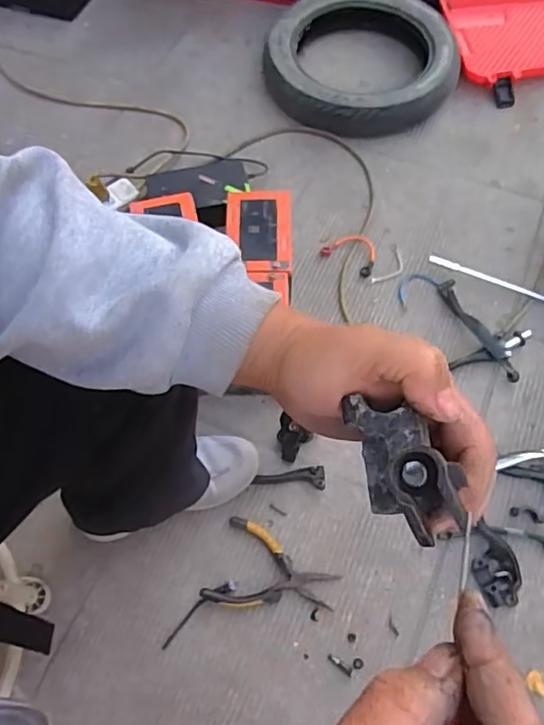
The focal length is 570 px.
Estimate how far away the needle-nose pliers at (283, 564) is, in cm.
71.4
